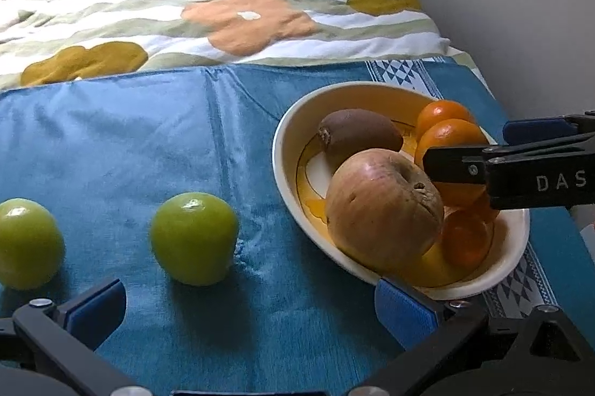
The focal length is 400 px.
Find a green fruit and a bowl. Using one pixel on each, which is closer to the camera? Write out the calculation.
Green fruit: pixel (195, 229), depth ~ 21.6 cm
Bowl: pixel (303, 175), depth ~ 29.5 cm
Depths: 21.6 < 29.5
Answer: green fruit
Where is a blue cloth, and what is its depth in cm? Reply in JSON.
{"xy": [102, 149], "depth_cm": 30.9}
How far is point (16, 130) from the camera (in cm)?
31.8
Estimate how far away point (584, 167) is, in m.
0.115
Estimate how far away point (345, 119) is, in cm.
28.9
